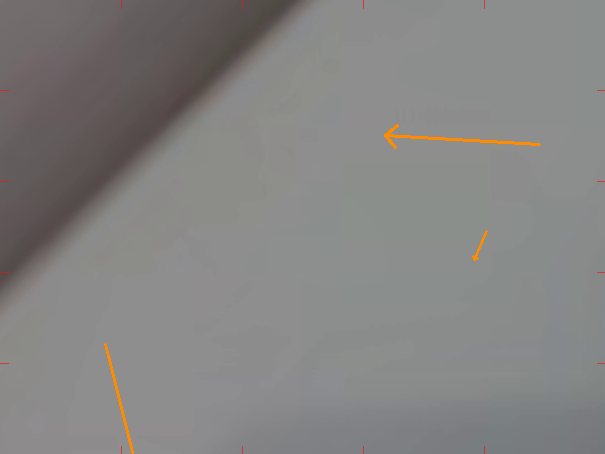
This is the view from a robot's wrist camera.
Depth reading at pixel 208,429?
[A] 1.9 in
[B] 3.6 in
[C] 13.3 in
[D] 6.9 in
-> C
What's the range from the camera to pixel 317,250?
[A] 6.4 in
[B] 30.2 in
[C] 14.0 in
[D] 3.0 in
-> C
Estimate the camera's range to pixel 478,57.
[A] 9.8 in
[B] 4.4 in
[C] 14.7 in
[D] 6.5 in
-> C
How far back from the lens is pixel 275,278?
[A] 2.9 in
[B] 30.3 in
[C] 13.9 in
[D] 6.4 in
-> C
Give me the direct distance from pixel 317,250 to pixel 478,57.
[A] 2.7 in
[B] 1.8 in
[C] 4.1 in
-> A
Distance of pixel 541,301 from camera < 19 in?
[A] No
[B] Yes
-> B
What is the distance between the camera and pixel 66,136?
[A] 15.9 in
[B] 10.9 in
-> A
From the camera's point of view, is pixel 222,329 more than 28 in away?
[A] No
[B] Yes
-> A
